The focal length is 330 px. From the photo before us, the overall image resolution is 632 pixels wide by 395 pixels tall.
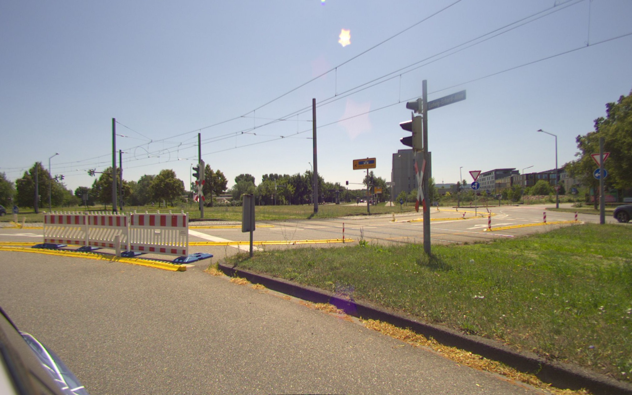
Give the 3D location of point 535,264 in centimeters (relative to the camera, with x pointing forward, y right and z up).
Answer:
(663, 453, -133)

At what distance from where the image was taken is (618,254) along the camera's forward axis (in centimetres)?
756

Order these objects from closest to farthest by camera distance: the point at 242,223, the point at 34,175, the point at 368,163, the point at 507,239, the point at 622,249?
the point at 622,249 < the point at 507,239 < the point at 242,223 < the point at 368,163 < the point at 34,175

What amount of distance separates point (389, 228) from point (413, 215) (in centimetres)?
879

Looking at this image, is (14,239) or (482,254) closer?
(482,254)

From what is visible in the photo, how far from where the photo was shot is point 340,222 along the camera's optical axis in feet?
58.9

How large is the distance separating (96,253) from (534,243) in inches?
471

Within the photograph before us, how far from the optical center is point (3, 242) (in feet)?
35.4

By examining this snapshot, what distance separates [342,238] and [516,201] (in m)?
7.39

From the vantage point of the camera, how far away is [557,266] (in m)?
6.34

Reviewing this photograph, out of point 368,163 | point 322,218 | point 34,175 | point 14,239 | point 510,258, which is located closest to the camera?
point 510,258

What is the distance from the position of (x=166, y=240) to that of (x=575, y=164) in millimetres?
45091

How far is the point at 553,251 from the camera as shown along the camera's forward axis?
26.6 feet

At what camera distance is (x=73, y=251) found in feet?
27.7

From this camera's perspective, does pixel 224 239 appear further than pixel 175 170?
No

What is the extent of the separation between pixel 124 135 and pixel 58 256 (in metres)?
25.2

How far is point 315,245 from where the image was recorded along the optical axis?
9.39m

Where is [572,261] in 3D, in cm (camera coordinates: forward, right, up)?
(681, 542, -131)

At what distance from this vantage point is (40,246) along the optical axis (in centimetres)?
994

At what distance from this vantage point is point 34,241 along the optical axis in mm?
11261

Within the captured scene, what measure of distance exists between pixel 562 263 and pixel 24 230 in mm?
20397

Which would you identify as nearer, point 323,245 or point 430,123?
point 430,123

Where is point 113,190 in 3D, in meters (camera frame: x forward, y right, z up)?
(66.30, -39.92, 1.08)
